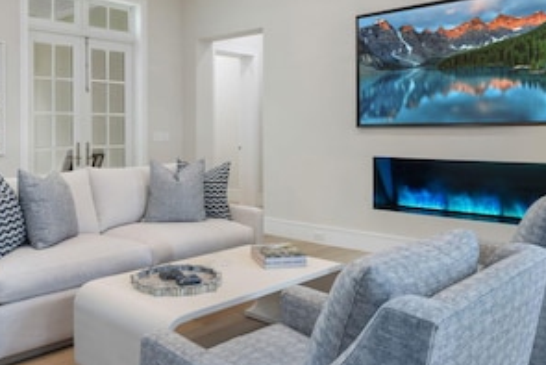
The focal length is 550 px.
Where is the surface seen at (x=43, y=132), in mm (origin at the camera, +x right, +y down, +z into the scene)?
(-2380, -523, 5476)

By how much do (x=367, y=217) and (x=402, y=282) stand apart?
157 inches

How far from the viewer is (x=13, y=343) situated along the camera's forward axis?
2651 millimetres

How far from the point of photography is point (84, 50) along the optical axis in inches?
226

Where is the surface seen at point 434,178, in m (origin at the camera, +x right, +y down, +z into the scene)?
(1.31, -0.05, 4.71)

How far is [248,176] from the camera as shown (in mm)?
8057

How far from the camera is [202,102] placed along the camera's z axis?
6.58 metres

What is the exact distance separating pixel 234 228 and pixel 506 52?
243 centimetres

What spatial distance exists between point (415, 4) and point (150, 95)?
10.3ft

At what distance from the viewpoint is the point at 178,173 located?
4.20 m

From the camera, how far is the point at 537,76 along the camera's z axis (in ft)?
13.5

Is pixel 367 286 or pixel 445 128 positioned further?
pixel 445 128

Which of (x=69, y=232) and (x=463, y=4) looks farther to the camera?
(x=463, y=4)

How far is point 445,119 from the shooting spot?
4567 millimetres

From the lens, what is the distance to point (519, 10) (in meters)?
4.15

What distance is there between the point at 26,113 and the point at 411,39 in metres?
3.65

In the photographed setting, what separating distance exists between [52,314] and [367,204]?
10.1ft

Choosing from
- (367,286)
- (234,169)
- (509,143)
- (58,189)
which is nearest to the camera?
(367,286)

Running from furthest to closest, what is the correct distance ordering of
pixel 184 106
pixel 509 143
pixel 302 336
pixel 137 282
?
1. pixel 184 106
2. pixel 509 143
3. pixel 137 282
4. pixel 302 336

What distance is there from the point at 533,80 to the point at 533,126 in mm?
338

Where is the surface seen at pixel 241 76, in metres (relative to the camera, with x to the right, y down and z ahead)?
(-0.48, -1.55, 7.88)

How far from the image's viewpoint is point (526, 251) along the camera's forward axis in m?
1.37
